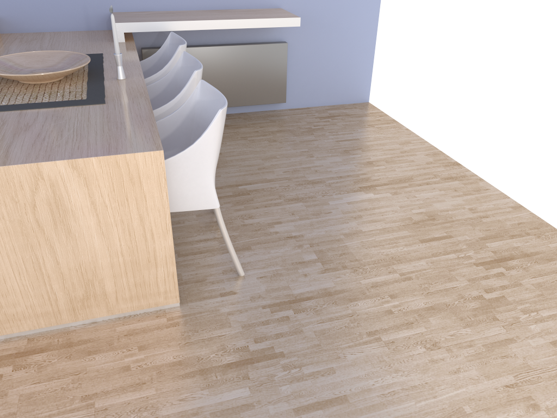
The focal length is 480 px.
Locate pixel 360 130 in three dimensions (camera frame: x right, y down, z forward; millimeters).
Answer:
(665, -634, 3891)

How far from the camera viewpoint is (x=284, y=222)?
8.71 ft

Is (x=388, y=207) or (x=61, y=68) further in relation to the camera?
(x=388, y=207)

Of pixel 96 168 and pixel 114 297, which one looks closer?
pixel 96 168

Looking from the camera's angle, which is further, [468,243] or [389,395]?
[468,243]

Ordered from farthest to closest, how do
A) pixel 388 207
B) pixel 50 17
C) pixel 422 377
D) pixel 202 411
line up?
1. pixel 50 17
2. pixel 388 207
3. pixel 422 377
4. pixel 202 411

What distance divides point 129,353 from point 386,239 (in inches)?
54.7

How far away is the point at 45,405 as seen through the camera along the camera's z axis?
1.62m

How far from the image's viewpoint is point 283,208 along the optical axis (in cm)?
279

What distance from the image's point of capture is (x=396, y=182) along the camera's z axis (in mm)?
3099

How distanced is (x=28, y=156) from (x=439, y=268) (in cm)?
182

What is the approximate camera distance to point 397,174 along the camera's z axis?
320 cm

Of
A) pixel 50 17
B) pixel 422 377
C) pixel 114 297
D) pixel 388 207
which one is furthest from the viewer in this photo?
pixel 50 17

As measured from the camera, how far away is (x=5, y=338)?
73.9 inches

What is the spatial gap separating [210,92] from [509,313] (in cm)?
162

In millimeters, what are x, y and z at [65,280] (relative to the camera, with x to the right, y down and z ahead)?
(-807, 269, 1828)

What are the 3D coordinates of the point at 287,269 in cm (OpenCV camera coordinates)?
(4, 29, 229)

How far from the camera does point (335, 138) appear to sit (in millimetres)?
3729

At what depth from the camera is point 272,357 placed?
182 centimetres

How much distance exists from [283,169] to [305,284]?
1208 millimetres

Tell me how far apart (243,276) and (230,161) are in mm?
1272

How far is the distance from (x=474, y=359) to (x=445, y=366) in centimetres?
13

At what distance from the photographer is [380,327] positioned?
1.97 metres
